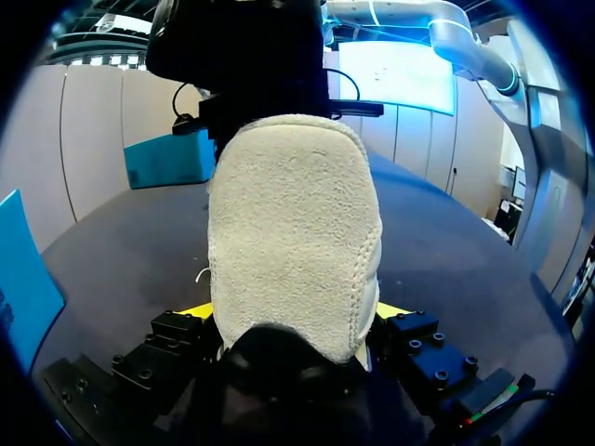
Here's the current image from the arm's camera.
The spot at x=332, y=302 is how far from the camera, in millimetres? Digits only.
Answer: 67
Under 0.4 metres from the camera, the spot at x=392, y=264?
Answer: yes
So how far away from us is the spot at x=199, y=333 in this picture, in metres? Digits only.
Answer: 0.074
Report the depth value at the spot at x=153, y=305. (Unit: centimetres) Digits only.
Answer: 12.5
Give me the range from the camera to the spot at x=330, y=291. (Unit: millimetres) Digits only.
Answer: 67
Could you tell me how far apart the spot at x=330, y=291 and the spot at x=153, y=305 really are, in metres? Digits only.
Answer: 0.151
